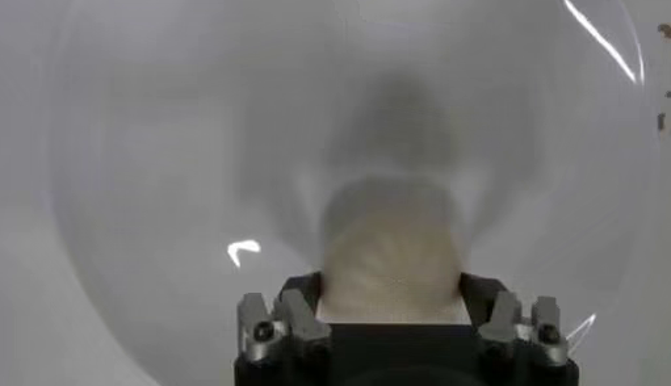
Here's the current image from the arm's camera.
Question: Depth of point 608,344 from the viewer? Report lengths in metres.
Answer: 0.260

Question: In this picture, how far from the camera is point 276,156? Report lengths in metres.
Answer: 0.235

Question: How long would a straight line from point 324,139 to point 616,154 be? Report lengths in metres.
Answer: 0.167

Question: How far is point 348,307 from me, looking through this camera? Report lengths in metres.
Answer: 0.227

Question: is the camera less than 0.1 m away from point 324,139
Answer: No.

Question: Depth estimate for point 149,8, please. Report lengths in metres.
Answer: 0.213

